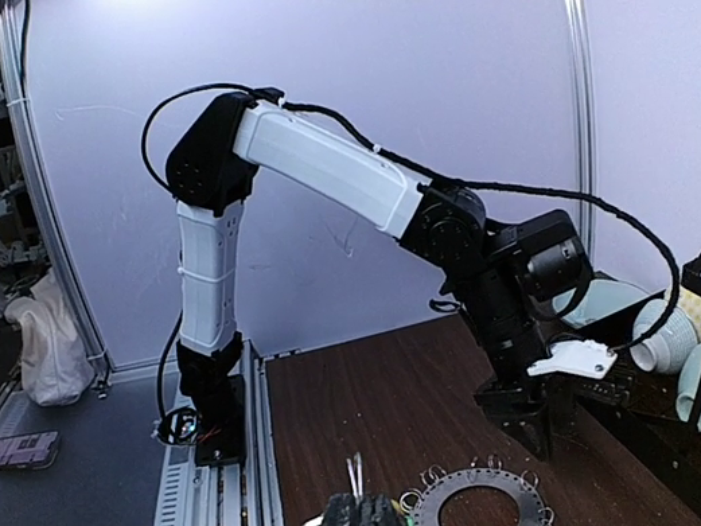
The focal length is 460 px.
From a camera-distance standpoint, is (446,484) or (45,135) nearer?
(446,484)

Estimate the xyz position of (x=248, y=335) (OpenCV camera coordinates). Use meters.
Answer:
(-0.190, 0.135, 0.830)

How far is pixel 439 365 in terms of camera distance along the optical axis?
68.1 cm

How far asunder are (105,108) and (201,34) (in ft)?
0.633

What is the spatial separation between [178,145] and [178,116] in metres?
0.301

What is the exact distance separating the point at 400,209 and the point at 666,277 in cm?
61.4

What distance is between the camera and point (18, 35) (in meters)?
0.548

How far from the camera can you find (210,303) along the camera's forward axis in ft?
1.664

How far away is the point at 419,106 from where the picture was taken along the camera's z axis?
29.35 inches

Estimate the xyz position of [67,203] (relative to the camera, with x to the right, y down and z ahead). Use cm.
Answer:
(-47.9, -10.1, 66.9)

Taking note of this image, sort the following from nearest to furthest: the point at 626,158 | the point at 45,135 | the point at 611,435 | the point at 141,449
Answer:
the point at 611,435
the point at 141,449
the point at 45,135
the point at 626,158

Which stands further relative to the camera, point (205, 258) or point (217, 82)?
point (217, 82)

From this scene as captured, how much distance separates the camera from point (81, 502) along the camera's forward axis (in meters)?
0.477

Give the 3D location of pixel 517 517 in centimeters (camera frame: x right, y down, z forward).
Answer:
(17.3, 26.4, 40.2)

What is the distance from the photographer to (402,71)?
718 mm

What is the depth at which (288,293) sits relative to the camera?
0.816 m

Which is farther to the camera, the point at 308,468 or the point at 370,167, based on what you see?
the point at 308,468

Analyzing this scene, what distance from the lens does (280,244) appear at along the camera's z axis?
2.567 feet

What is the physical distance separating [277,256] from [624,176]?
667 millimetres

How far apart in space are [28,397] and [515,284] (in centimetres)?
88.4

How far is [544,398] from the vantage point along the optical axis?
37.6 cm

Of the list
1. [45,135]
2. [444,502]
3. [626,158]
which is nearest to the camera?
[444,502]

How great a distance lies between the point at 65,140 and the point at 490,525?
808 millimetres
